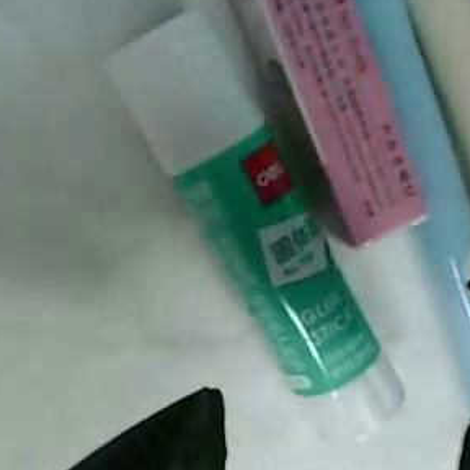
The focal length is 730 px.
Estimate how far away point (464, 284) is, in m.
0.15
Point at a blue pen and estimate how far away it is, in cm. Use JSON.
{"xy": [449, 239], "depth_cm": 15.1}
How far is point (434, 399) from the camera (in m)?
0.17
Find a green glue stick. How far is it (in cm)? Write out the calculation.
Position in the image: (203, 124)
Opposite edges: (150, 32), (375, 428)
Size in pixels = √((375 − 150)² + (428 − 32)²) = 455 px
True size ≈ 8.8 cm
Distance = focal length × true size ÷ size in pixels = 730 × 8.8 ÷ 455 = 14.1 cm
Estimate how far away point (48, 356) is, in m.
0.15
